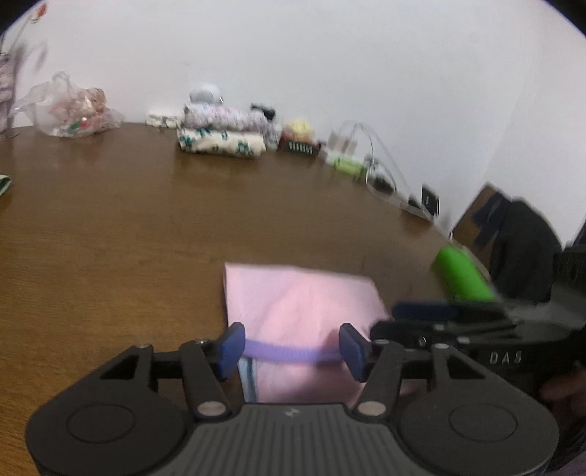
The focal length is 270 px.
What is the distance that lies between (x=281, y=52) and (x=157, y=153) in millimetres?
453

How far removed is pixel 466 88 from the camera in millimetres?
752

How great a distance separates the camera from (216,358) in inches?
3.98

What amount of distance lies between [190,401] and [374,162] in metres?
0.829

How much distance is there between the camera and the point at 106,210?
0.825 ft

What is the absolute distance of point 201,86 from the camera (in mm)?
541

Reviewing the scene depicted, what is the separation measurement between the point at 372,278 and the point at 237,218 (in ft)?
0.588

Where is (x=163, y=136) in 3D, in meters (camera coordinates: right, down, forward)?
(-0.291, -0.288, 0.511)

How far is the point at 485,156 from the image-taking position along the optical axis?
1017 mm

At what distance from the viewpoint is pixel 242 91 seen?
0.619 m

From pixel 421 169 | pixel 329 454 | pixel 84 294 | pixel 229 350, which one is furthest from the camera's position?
pixel 421 169

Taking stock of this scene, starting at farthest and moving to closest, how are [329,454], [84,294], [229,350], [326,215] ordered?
[326,215] > [84,294] > [229,350] > [329,454]

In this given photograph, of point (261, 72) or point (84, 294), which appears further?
point (261, 72)

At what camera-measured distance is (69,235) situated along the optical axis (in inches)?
7.94

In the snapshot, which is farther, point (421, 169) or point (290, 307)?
point (421, 169)

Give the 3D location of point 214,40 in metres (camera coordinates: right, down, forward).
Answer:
(-0.204, -0.572, 0.496)

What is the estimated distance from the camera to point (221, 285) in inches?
9.02

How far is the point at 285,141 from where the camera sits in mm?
659

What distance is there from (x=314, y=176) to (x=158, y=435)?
0.574m

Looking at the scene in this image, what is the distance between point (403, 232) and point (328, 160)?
1.114 feet

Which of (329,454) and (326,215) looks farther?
(326,215)

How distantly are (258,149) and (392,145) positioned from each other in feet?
1.929

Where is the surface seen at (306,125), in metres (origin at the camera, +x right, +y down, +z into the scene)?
(0.037, -0.409, 0.727)
